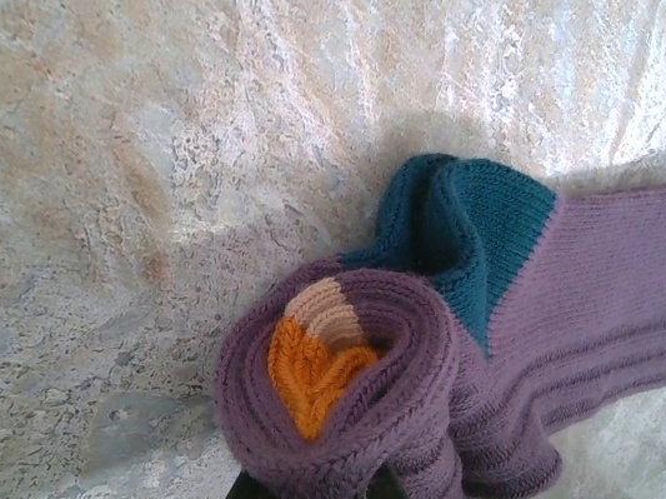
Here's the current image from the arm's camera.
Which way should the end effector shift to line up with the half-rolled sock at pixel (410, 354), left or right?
right
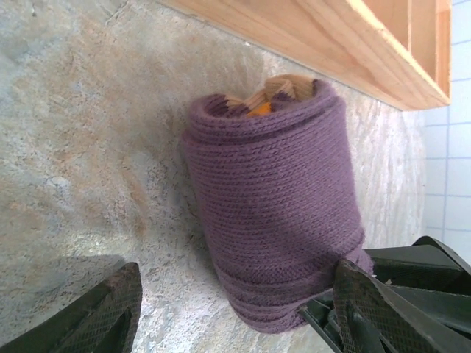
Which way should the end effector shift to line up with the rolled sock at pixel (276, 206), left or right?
right
